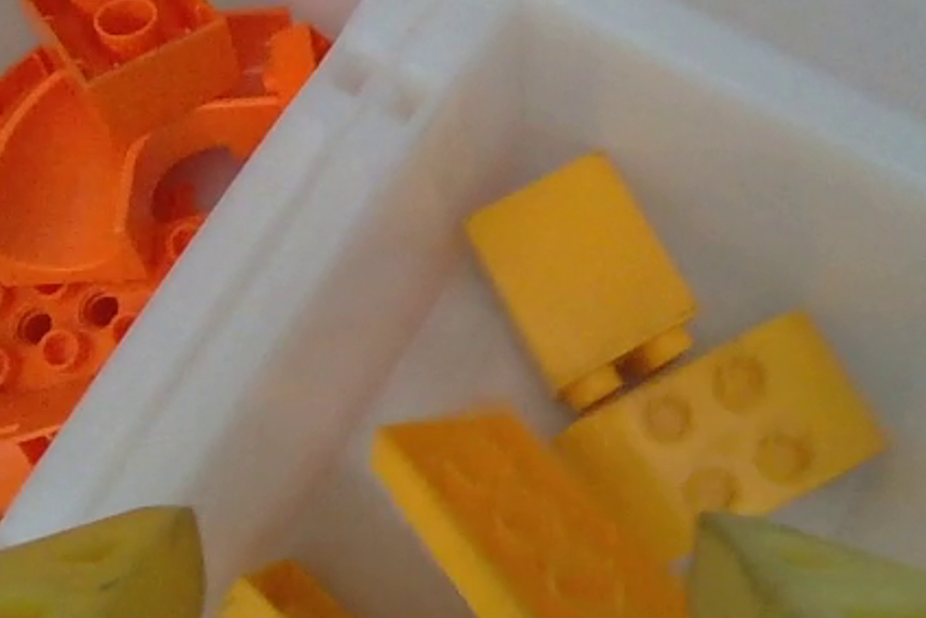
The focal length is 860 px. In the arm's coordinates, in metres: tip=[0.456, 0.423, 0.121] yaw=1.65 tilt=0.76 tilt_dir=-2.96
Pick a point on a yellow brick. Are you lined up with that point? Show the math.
Yellow brick: pixel (575, 603)
Going straight down, the gripper lands at: (476, 533)
Gap right in the image ≈ 0.016 m
Gap up in the image ≈ -0.011 m
Image right, in the arm's axes = (cos(yaw), sin(yaw)) = (cos(1.65), sin(1.65)) = (-0.079, 0.997)
Image up, in the arm's axes = (-sin(yaw), cos(yaw)) = (-0.997, -0.079)
Move = gap right × image right + gap up × image up = 0.016 × (-0.079, 0.997) + (-0.011) × (-0.997, -0.079) = (0.010, 0.017) m
Target = tip + move = (0.456, 0.423) + (0.010, 0.017) = (0.466, 0.440) m
Length of the move = √(0.010² + 0.017²) = 0.01972 m
Lined up (within 0.02 m)? 0.01972 < 0.02, so yes
